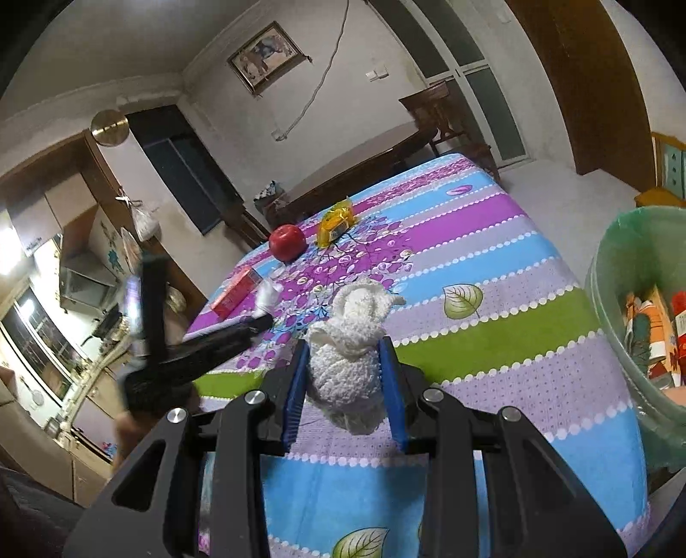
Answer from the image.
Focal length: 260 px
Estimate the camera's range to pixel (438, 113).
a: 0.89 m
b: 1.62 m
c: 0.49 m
b

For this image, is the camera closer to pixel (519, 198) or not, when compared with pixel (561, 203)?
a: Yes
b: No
b

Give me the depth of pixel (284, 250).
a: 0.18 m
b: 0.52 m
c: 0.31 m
b

